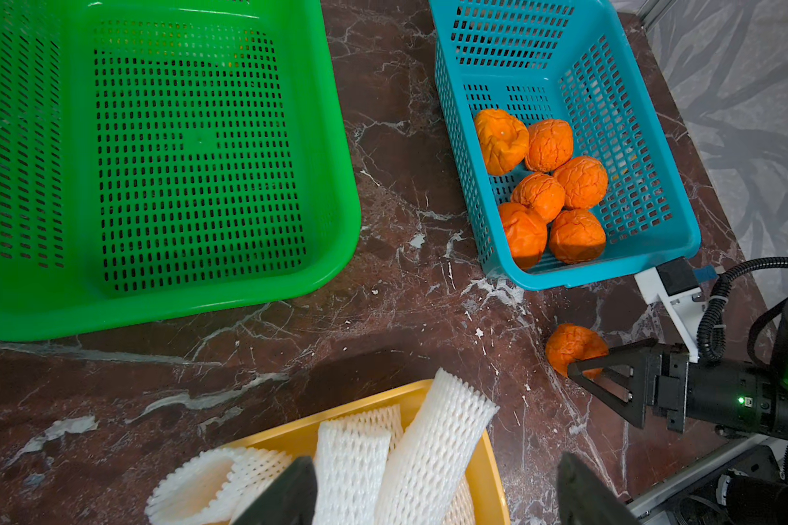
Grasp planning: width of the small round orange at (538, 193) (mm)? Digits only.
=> 57
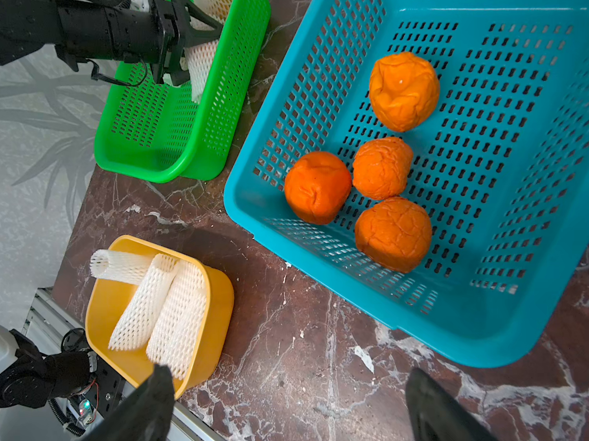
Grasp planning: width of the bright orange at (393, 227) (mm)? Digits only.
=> 64
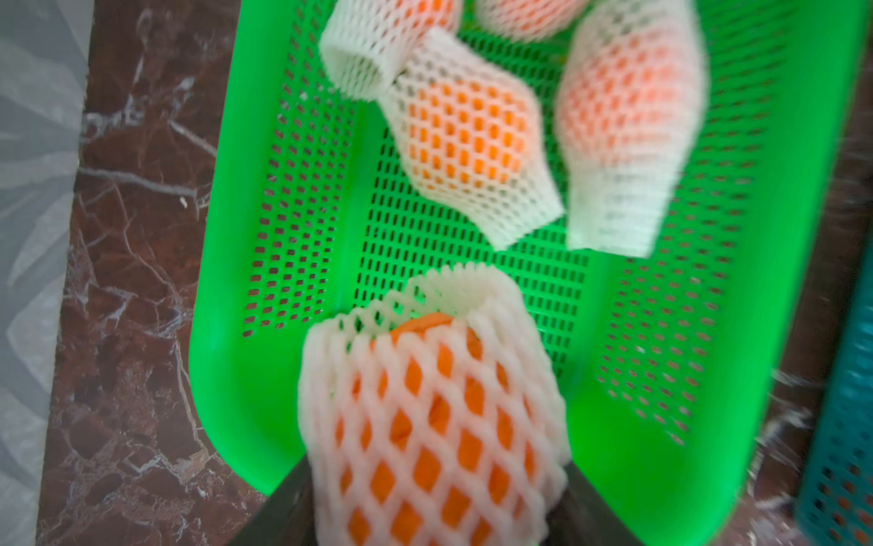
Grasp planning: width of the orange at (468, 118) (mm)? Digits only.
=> 65
